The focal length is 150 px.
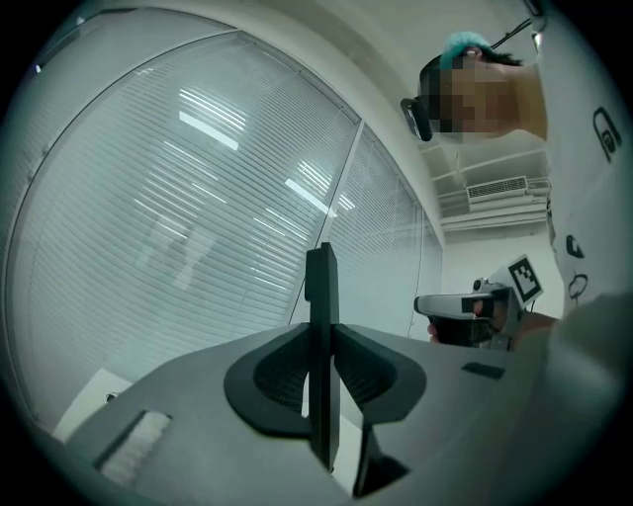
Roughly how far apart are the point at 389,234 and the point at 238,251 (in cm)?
87.5

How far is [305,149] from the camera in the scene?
1.888 feet

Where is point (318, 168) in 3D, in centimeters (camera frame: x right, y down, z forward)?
(0.4, -37.7, 61.5)

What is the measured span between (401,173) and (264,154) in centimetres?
118.6

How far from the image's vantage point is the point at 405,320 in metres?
0.983

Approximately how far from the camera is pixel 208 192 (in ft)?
1.190

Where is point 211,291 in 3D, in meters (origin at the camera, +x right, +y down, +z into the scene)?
(-0.301, 0.109, 0.361)

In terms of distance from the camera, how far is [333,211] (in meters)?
0.591

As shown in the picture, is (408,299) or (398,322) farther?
(408,299)

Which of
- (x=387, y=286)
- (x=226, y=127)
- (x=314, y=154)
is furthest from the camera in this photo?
(x=387, y=286)

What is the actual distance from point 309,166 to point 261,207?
0.950 ft

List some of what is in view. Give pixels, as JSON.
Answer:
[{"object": "handset", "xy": [318, 288]}]

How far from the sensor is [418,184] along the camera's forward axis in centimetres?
140.3

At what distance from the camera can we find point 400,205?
1.080 metres

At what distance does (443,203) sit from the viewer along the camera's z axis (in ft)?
6.587

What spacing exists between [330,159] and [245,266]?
62.2 centimetres

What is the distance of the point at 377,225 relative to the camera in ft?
2.788

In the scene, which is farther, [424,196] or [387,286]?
[424,196]
